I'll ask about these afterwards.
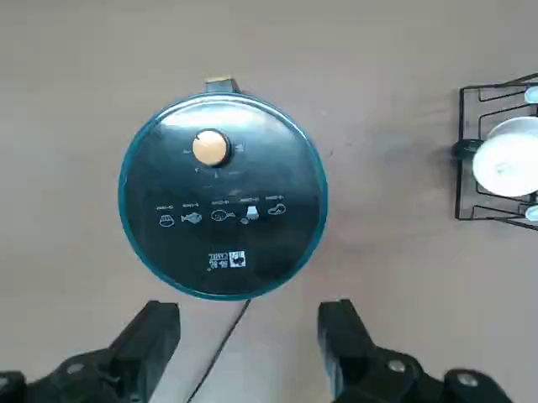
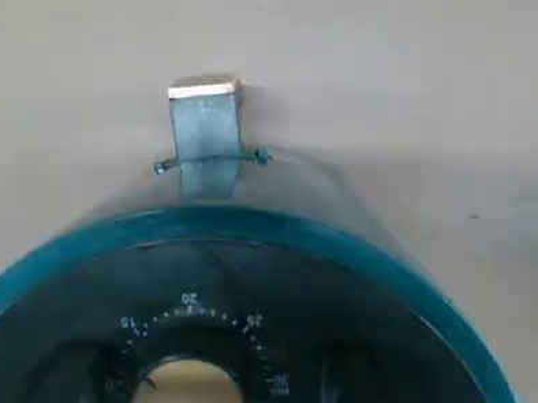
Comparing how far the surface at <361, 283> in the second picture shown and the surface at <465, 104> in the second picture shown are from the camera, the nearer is the surface at <361, 283> in the second picture shown.
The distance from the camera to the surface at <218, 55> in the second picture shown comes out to 40 cm.
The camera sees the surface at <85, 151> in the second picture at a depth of 41 cm.
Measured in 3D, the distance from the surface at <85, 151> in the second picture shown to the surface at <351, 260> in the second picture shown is 31 cm.
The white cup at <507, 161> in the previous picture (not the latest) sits 43 cm from the camera.
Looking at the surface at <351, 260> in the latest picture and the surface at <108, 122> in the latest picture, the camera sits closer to the surface at <351, 260> in the latest picture.
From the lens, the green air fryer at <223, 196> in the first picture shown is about 32 cm away.
